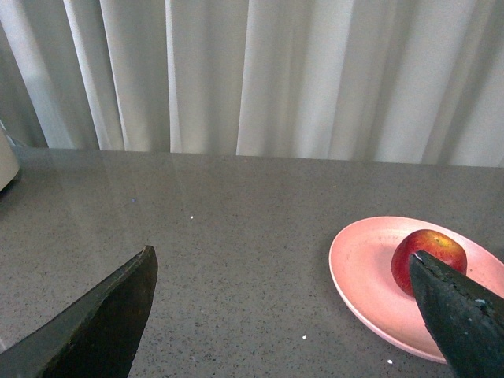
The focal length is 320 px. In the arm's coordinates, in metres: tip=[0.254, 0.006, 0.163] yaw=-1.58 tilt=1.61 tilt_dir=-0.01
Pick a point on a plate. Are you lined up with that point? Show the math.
Plate: at (361, 252)
Spot straight below the gripper: below the image
Offset right in the image ≈ 0.154 m
Offset up in the image ≈ 0.279 m
Image right, in the arm's axes = (cos(yaw), sin(yaw)) = (cos(-1.58), sin(-1.58)) = (-0.009, -1.000)
Image up, in the arm's axes = (-sin(yaw), cos(yaw)) = (1.000, -0.009)
Move = offset right · image right + offset up · image up = 0.154 · (-0.009, -1.000) + 0.279 · (1.000, -0.009) = (0.278, -0.157) m
New position = tip + move = (0.254, 0.006) + (0.278, -0.157) = (0.532, -0.151) m
Distance to move = √(0.278² + (-0.157)²) = 0.319 m
Lined up (within 0.02 m)? 0.319 ≥ 0.02, so no
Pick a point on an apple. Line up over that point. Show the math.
Apple: at (433, 242)
Spot straight below the gripper: below the image
Offset right in the image ≈ 0.206 m
Offset up in the image ≈ 0.213 m
Image right, in the arm's axes = (cos(yaw), sin(yaw)) = (cos(-1.58), sin(-1.58)) = (-0.009, -1.000)
Image up, in the arm's axes = (-sin(yaw), cos(yaw)) = (1.000, -0.009)
Move = offset right · image right + offset up · image up = 0.206 · (-0.009, -1.000) + 0.213 · (1.000, -0.009) = (0.211, -0.208) m
New position = tip + move = (0.254, 0.006) + (0.211, -0.208) = (0.465, -0.202) m
Distance to move = √(0.211² + (-0.208)²) = 0.296 m
Already lined up (within 0.02 m)? 0.296 ≥ 0.02, so no
